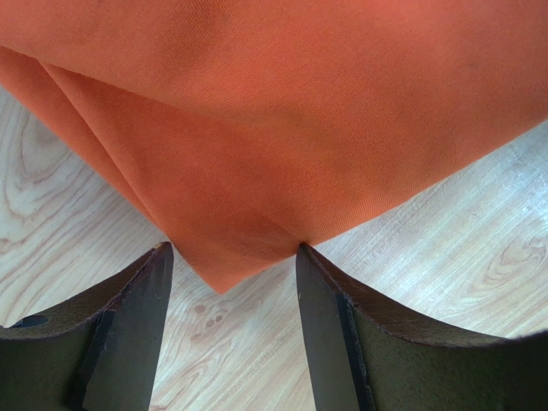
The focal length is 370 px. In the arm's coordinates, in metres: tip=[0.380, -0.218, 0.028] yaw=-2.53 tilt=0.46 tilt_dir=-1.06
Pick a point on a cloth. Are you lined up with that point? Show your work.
Cloth: pixel (268, 116)
Spot straight below the gripper: (233, 244)
Offset right in the image ≈ 0.012 m
Offset up in the image ≈ 0.054 m
Image right, in the arm's axes = (cos(yaw), sin(yaw)) = (cos(-2.53), sin(-2.53)) = (-0.819, -0.574)
Image up, in the arm's axes = (-sin(yaw), cos(yaw)) = (0.574, -0.819)
Move = offset right × image right + offset up × image up = 0.012 × (-0.819, -0.574) + 0.054 × (0.574, -0.819) = (0.021, -0.051) m
Target = tip + move = (0.380, -0.218) + (0.021, -0.051) = (0.401, -0.269) m
Length of the move = √(0.021² + (-0.051)²) = 0.055 m
Lined up (within 0.02 m)? 0.055 ≥ 0.02, so no
